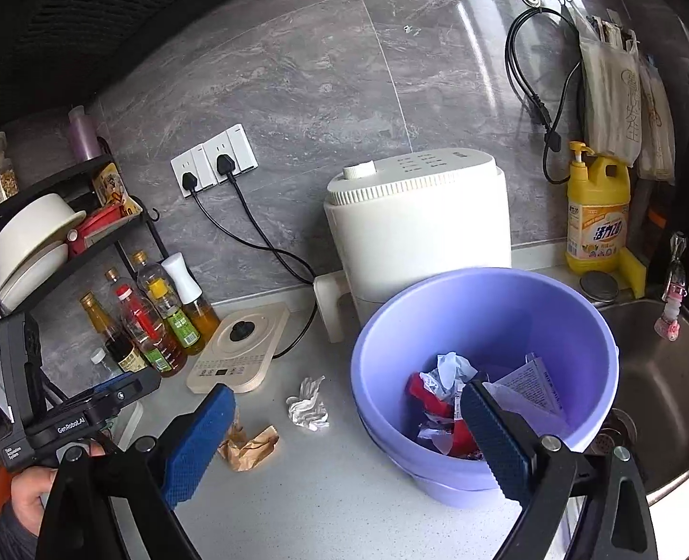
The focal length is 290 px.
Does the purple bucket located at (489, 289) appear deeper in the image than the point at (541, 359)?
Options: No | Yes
Yes
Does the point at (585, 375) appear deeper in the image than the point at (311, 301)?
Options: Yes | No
No
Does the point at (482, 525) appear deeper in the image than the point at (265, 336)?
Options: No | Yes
No
